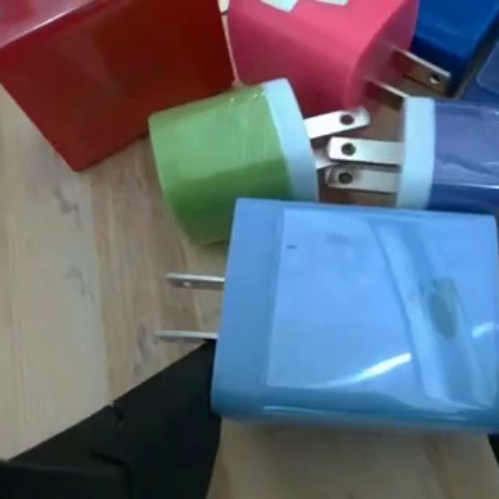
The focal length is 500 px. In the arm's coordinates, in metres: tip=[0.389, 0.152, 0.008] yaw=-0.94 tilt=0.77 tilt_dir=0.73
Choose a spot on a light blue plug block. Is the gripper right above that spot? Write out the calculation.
Light blue plug block: pixel (360, 313)
Going straight down, the gripper lands at: (349, 362)
Error right in the picture ~ 0.002 m
Error up in the picture ~ 0.005 m
Picture right, in the arm's axes = (cos(yaw), sin(yaw)) = (cos(-0.94), sin(-0.94)) = (0.590, -0.808)
Picture up, in the arm's axes = (-sin(yaw), cos(yaw)) = (0.808, 0.590)
Move = error right * picture right + error up * picture up = 0.002 * (0.590, -0.808) + 0.005 * (0.808, 0.590) = (0.005, 0.001) m
New position = tip + move = (0.389, 0.152) + (0.005, 0.001) = (0.394, 0.153) m
Length of the move = sqrt(0.005**2 + 0.001**2) = 0.005 m
Lined up (within 0.02 m)? 0.005 < 0.02, so yes
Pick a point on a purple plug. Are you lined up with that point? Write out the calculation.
Purple plug: pixel (490, 153)
Going straight down, the gripper lands at: (349, 362)
Error right in the picture ~ 0.031 m
Error up in the picture ~ 0.038 m
Picture right, in the arm's axes = (cos(yaw), sin(yaw)) = (cos(-0.94), sin(-0.94)) = (0.590, -0.808)
Picture up, in the arm's axes = (-sin(yaw), cos(yaw)) = (0.808, 0.590)
Move = error right * picture right + error up * picture up = 0.031 * (0.590, -0.808) + 0.038 * (0.808, 0.590) = (0.049, -0.003) m
New position = tip + move = (0.389, 0.152) + (0.049, -0.003) = (0.438, 0.149) m
Length of the move = sqrt(0.049**2 + (-0.003)**2) = 0.049 m
Lined up (within 0.02 m)? 0.049 >= 0.02, so no
